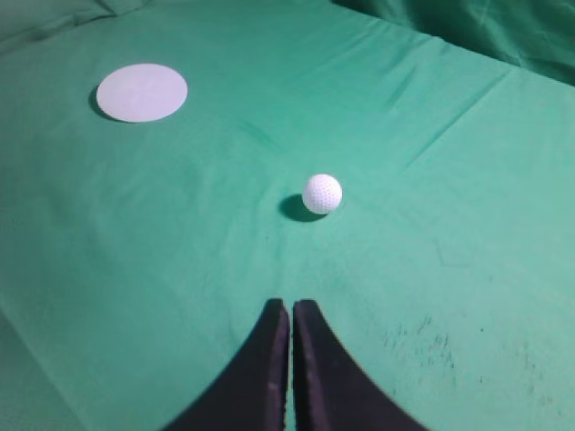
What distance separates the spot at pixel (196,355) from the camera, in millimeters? 366 mm
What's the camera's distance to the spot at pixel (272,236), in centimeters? 44.9 cm
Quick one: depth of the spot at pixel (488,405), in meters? 0.333 m
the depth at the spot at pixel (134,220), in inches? 18.5 in
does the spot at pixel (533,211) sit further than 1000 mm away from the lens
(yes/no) No
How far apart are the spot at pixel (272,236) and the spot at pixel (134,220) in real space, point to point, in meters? 0.148 m
